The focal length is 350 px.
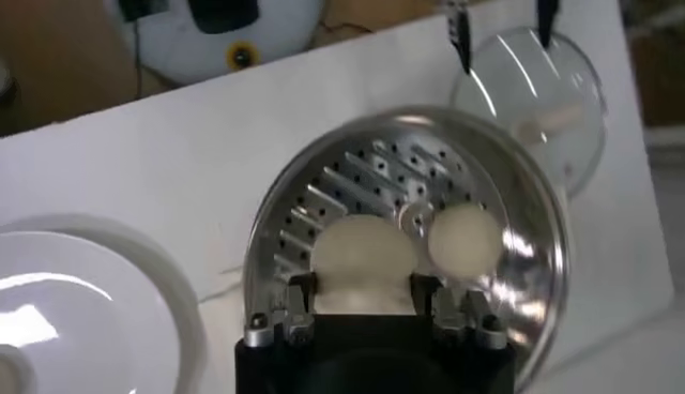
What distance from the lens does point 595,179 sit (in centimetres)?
58.4

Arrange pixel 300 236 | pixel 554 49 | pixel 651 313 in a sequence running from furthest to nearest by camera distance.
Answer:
pixel 651 313 → pixel 554 49 → pixel 300 236

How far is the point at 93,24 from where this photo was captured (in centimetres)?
104.8

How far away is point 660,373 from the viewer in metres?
0.53

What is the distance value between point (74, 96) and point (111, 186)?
2.861ft

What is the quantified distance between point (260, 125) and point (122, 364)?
0.35m

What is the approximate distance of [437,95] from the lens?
1.709 feet

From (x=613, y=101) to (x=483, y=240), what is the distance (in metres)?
0.45

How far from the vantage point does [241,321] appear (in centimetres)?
47.2

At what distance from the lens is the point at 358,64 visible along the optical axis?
0.49 metres

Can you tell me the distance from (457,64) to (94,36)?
110.6 centimetres

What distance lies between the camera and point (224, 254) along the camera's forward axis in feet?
1.52

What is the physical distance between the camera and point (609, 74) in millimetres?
577

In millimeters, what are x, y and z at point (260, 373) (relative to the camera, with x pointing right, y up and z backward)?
(-31, -64, -127)

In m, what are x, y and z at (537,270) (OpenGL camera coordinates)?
(0.194, -0.073, -0.354)

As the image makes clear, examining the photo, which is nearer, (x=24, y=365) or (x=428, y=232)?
(x=428, y=232)

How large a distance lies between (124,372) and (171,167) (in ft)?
0.87

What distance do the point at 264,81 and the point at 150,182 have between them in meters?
0.20

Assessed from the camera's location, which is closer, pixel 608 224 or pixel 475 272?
pixel 475 272

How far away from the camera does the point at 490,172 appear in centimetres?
37.2

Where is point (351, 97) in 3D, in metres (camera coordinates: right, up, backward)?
(0.007, 0.141, -0.493)

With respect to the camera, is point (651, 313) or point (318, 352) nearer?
point (318, 352)

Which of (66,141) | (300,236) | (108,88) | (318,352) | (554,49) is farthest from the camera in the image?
(108,88)
